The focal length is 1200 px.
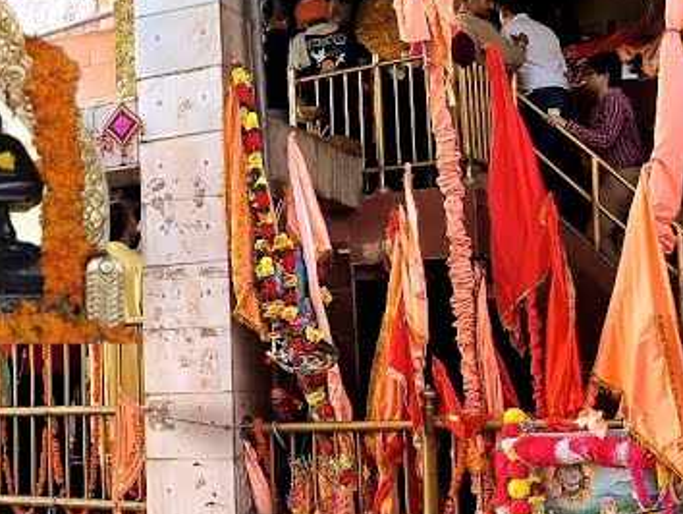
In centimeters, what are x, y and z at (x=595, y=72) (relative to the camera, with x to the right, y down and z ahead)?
(206, -149, 973)

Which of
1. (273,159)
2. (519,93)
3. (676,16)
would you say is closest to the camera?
(676,16)

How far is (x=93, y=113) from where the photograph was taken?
6.71m

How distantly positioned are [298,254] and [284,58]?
3.12m

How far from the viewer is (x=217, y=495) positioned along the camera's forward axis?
21.2ft

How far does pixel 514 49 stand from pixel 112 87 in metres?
2.83

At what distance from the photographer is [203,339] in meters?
6.51

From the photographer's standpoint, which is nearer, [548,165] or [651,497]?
[651,497]

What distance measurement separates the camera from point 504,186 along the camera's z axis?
21.9 feet

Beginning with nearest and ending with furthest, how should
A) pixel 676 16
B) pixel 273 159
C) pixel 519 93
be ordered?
1. pixel 676 16
2. pixel 273 159
3. pixel 519 93

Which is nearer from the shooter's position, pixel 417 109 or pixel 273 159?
pixel 273 159

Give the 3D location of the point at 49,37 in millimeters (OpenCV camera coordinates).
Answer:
(-1549, -1160, 6425)

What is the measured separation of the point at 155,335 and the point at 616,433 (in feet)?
8.23

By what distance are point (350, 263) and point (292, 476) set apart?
73.3 inches

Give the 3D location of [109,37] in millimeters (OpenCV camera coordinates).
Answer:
(-1370, -1290, 7140)

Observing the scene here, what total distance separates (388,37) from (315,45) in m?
0.80

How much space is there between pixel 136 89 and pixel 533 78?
9.94 feet

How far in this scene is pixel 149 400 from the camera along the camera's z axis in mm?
6559

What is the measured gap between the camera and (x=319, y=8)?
9320mm

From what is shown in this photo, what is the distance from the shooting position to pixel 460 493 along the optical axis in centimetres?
709

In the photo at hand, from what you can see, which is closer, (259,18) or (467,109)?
(259,18)

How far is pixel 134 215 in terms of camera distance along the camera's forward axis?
23.3 feet

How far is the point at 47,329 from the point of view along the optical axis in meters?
5.71
